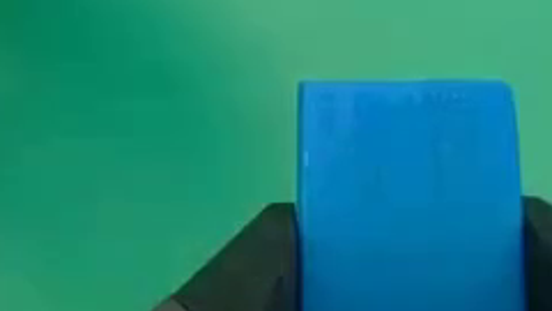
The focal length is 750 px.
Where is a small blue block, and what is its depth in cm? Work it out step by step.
Location: (405, 143)
Opposite edges: (300, 230), (521, 227)
Span in pixels = sqrt((521 - 300)**2 + (230 - 227)**2) = 221 px
Actual span ~ 2.8 cm
Depth = focal length * actual span / span in pixels = 750 * 2.8 / 221 = 9.5 cm
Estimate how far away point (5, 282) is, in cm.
20.0
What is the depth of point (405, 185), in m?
0.094
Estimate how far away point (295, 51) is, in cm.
20.2
